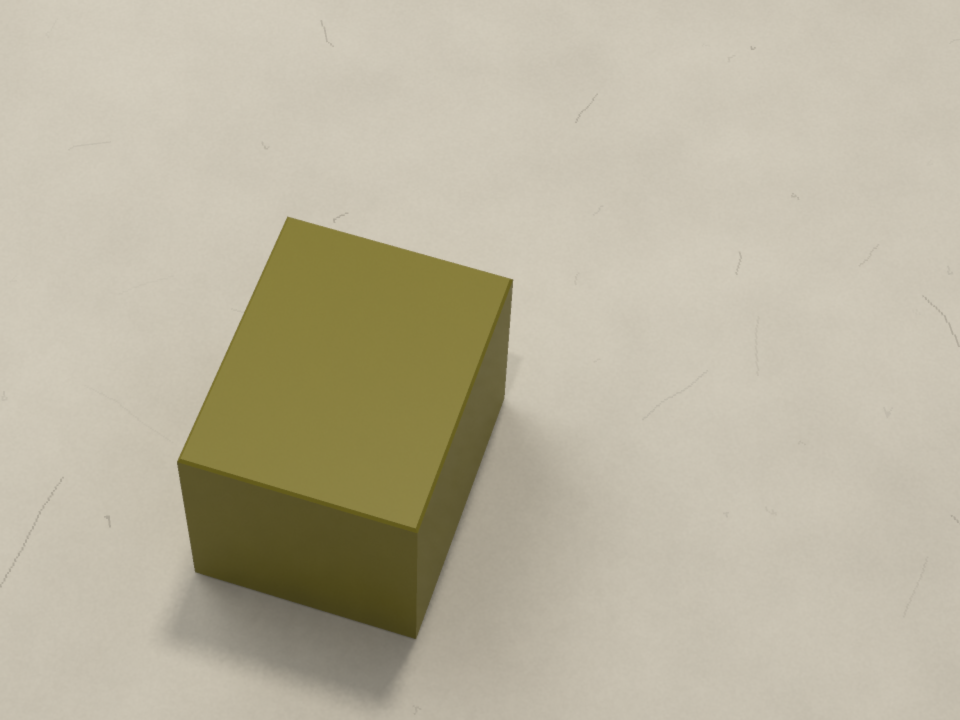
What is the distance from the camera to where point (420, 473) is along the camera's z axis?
16.23 inches

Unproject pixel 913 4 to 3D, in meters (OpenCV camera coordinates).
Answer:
(0.101, -0.083, 0.535)

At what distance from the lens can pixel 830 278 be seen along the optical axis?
19.38 inches

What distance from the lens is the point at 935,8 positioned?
0.534m

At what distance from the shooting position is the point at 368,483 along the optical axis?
0.411 metres

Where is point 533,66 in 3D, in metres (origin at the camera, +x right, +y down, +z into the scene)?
(0.012, -0.067, 0.521)

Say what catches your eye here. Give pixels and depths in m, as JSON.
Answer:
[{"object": "block", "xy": [347, 426], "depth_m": 0.417}]

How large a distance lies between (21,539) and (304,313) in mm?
76

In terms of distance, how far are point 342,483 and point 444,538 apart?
3.9 centimetres

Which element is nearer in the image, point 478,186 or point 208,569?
point 208,569

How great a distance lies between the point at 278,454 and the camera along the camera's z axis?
41.3cm

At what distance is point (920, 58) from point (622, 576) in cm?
15.3

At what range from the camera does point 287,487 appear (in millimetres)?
410

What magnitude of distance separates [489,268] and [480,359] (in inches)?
2.69

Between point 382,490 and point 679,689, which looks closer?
point 382,490

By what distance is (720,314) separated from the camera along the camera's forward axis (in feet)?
1.596

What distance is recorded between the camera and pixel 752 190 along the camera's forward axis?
0.504m

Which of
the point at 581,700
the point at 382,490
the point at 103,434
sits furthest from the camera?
the point at 103,434
